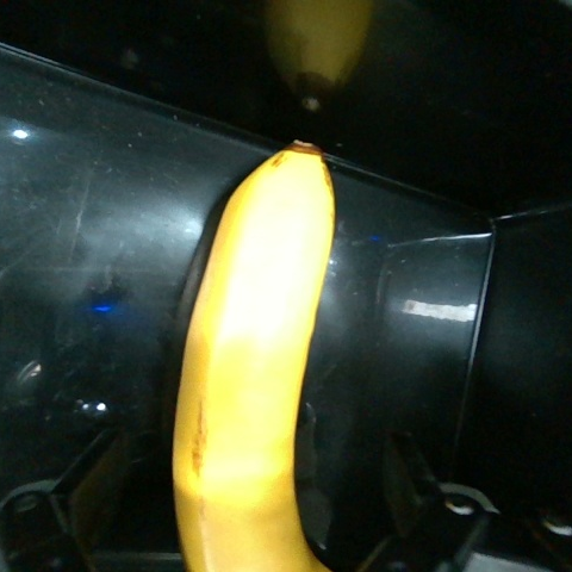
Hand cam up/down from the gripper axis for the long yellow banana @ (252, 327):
up
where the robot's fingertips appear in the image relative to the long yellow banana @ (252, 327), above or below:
below
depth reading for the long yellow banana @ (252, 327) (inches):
5
